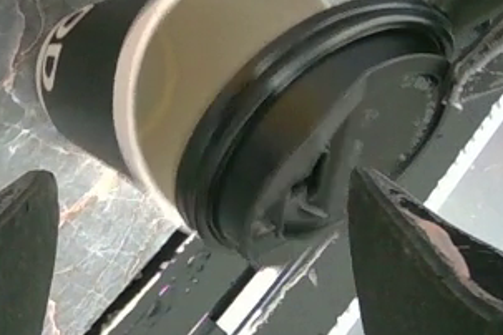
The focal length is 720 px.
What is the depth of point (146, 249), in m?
0.338
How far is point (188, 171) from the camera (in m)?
0.180
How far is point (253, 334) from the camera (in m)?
0.378
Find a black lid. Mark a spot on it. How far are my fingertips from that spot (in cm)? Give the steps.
Where the fingertips would meet: at (199, 185), depth ≈ 14.9 cm
Black lid: at (327, 110), depth ≈ 16.6 cm
Forward = object depth − fingertip depth = 16.6 − 14.9 = 1.7 cm
Right of the fingertips ≈ 3.0 cm
Down from the fingertips ≈ -1.5 cm
Straight-line distance = √(forward² + right² + down²) = √(1.7² + 3.0² + (-1.5)²) = 3.8 cm
